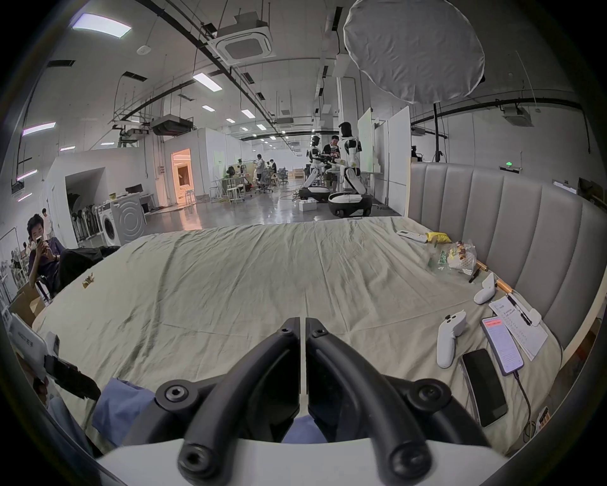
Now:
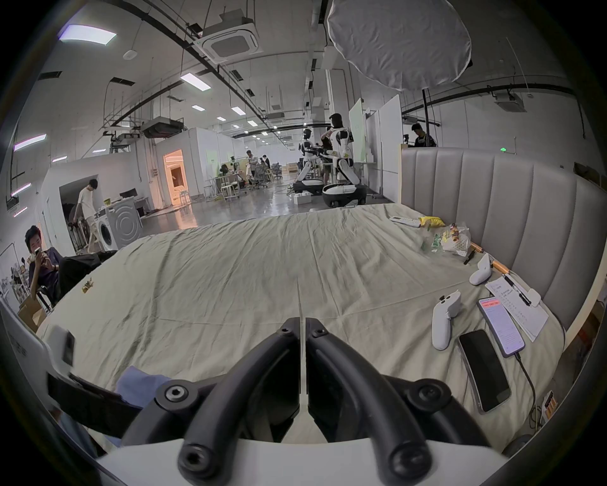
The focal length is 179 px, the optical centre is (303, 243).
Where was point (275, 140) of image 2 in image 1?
[283, 145]
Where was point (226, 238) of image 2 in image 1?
[232, 243]
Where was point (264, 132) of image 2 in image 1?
[272, 136]
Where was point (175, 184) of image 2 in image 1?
[181, 183]
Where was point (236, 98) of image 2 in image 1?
[247, 100]
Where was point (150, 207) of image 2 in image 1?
[155, 204]
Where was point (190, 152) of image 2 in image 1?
[197, 152]
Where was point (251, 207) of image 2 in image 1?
[256, 211]
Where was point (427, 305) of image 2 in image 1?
[433, 323]
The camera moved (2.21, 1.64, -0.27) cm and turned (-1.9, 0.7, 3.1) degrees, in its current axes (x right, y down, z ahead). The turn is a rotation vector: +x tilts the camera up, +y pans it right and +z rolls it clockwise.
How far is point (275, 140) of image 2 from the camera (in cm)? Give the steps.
Match in image 1: (283, 145)
Lens distortion: too large to triangulate
Depth ≈ 624.0 cm
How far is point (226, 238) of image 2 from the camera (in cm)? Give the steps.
Match in image 1: (232, 243)
Lens distortion: small
With the camera's turn undone = (232, 243) rotated by (1.9, -0.7, -3.1) degrees = (229, 241)
Disparity in x = 229 - 226 = 3 px, too small to triangulate
Depth ≈ 77.8 cm
